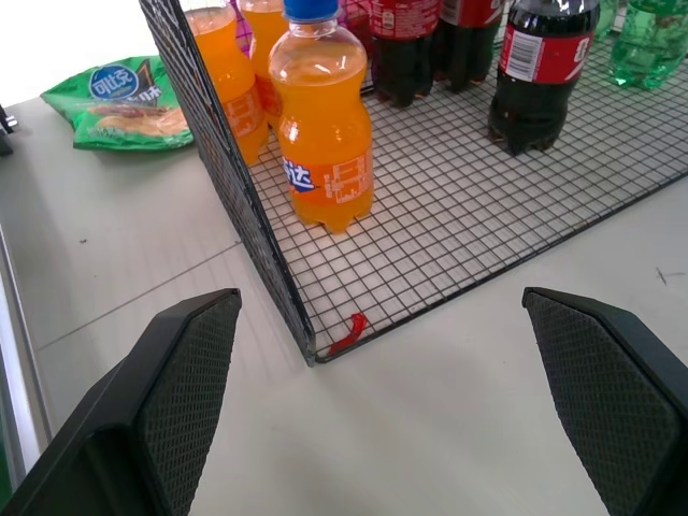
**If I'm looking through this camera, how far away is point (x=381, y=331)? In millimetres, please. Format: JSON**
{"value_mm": 249}

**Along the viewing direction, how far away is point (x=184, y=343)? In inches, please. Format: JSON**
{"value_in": 2.9}

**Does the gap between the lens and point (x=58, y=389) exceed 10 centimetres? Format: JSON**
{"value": true}

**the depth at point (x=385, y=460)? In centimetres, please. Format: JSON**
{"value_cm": 20.3}

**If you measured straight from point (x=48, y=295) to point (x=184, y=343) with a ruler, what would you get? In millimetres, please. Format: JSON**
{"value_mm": 285}

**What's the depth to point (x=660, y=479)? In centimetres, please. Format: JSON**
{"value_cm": 6.1}

